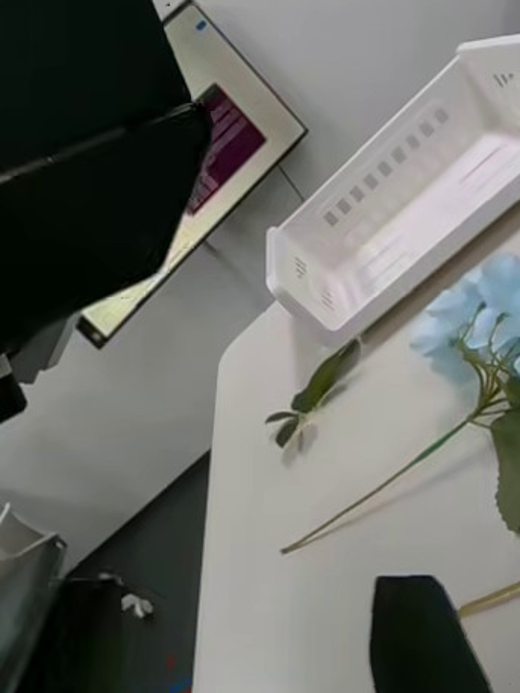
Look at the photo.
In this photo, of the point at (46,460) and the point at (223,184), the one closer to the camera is the point at (223,184).
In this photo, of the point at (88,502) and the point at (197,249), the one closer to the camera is the point at (197,249).
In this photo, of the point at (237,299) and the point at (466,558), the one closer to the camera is the point at (466,558).
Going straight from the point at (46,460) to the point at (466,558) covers 2.7 m.
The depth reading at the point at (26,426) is 2.7 m.
